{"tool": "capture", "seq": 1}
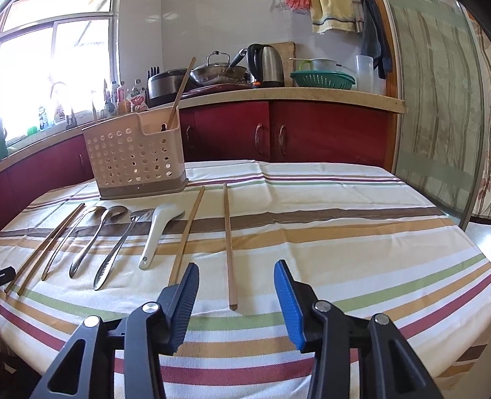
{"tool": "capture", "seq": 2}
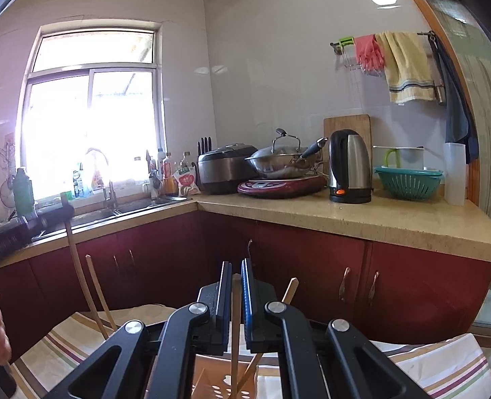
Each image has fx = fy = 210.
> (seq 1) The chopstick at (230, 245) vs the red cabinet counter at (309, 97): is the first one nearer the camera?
yep
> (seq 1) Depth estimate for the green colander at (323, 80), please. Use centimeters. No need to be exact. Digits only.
72
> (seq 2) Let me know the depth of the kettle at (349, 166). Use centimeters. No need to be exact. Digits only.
56
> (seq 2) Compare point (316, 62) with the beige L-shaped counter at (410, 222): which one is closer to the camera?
beige L-shaped counter at (410, 222)
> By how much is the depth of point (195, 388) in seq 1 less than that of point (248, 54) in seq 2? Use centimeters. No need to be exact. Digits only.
115
